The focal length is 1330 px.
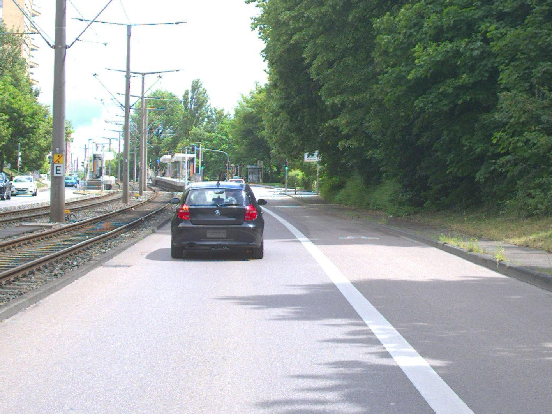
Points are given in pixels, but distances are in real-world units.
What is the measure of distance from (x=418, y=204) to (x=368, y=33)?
20.8 feet

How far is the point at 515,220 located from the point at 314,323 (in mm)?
21734

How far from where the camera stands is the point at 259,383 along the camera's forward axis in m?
10.0

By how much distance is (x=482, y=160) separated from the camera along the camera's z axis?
4018 centimetres

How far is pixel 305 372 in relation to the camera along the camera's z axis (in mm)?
10585

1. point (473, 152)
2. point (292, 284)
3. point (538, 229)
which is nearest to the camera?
point (292, 284)

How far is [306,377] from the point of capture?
10342mm

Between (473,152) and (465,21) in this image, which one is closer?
(465,21)

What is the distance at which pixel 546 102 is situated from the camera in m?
32.3

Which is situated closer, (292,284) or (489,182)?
(292,284)

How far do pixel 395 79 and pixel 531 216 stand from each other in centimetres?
638

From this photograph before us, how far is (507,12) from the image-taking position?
1417 inches

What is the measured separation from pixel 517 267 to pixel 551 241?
613 centimetres

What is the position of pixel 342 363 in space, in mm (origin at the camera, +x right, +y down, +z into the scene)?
(554, 1291, 11127)

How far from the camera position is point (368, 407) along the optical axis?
907 centimetres

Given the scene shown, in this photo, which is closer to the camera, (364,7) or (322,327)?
(322,327)

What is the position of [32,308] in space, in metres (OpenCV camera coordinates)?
(-2.74, 1.13, 15.10)

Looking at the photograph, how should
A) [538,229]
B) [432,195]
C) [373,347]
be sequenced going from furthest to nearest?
[432,195] → [538,229] → [373,347]

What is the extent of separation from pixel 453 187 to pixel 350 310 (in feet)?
100

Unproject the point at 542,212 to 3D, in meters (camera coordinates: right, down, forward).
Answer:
(6.78, 0.13, 33.89)

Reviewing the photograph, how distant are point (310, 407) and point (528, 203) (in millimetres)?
25251

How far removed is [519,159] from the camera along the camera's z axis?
33.6 meters

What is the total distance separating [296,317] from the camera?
14658 mm
